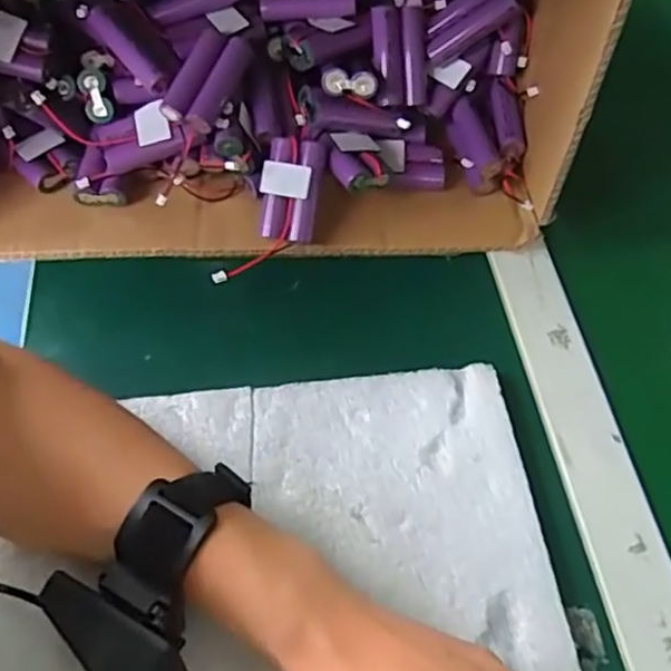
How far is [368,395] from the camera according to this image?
0.406m

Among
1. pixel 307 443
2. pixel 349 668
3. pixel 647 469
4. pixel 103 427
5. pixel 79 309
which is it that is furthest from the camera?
pixel 647 469

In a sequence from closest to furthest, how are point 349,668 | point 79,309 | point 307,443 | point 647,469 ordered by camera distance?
point 349,668, point 307,443, point 79,309, point 647,469

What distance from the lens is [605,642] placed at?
35.8 cm

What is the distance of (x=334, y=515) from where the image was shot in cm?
37.2

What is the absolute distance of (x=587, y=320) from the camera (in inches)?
19.30

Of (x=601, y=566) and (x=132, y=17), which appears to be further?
(x=132, y=17)

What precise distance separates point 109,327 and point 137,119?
135 millimetres

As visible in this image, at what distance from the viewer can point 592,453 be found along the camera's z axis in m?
0.405

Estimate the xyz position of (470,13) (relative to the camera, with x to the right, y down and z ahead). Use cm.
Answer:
(9.0, -21.7, 45.2)

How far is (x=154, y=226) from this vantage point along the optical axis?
1.522 feet

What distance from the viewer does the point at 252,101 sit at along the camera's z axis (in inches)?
18.11

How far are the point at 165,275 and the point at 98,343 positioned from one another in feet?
0.199

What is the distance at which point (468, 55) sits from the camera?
0.472 m

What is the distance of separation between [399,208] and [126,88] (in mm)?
202

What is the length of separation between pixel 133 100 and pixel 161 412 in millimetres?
214

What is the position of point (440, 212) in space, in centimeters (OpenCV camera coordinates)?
(7.2, -8.7, 48.2)

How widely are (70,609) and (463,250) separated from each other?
0.999 feet

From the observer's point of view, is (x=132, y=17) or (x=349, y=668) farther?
(x=132, y=17)

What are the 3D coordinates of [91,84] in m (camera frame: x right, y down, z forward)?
(-0.161, -0.167, 0.448)

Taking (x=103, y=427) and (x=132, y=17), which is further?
(x=132, y=17)

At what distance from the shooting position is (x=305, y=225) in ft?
1.476
